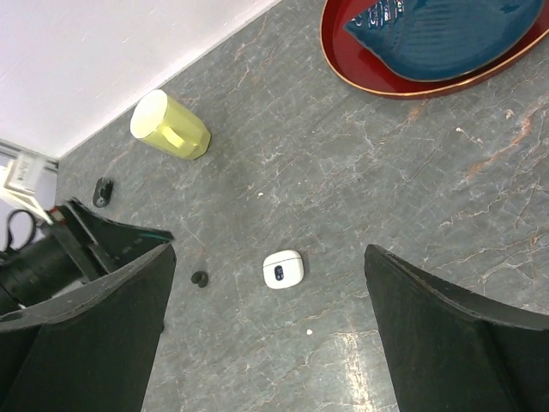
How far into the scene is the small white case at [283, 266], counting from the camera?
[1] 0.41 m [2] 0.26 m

1

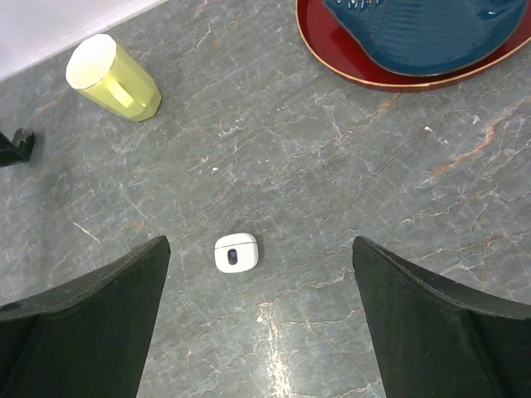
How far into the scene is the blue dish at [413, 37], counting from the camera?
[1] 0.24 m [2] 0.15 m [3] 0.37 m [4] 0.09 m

3

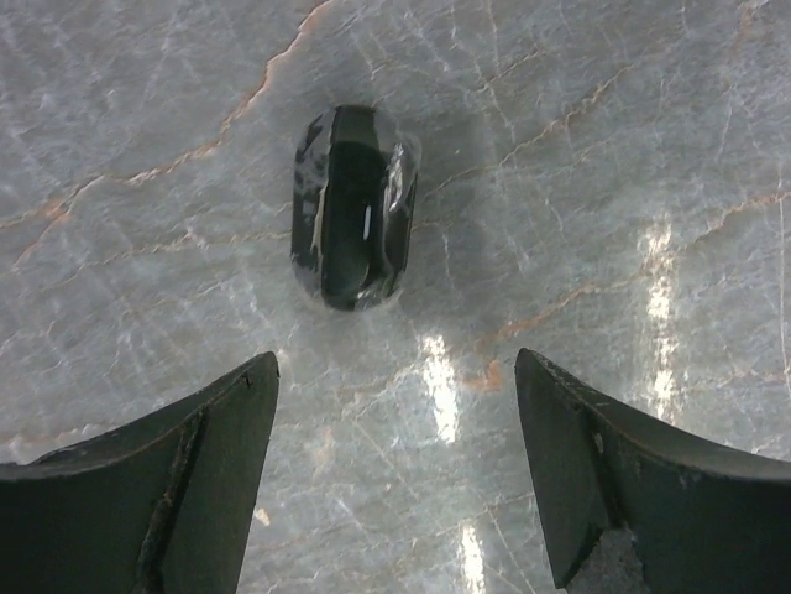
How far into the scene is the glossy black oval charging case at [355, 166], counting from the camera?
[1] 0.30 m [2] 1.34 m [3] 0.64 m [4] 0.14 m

4

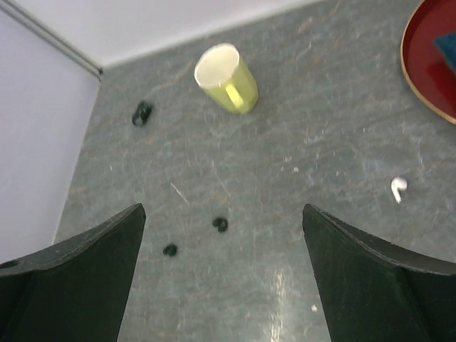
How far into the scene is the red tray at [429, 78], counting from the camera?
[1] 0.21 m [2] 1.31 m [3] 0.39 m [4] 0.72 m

3

